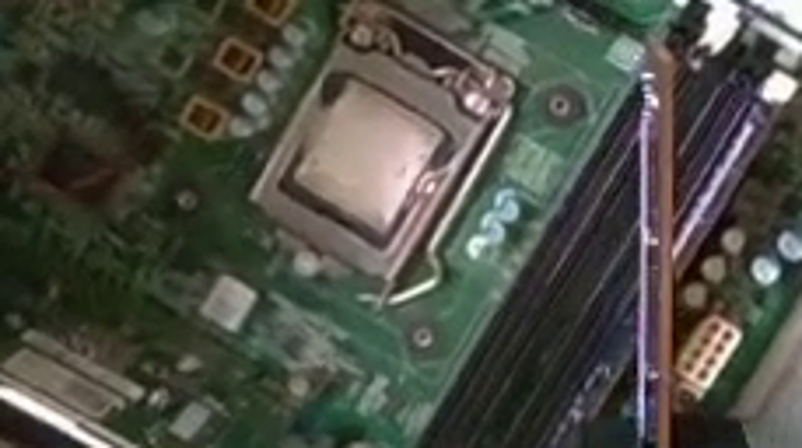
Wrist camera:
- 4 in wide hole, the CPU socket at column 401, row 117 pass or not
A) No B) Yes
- B
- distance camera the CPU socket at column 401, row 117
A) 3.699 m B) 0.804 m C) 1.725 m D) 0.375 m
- D
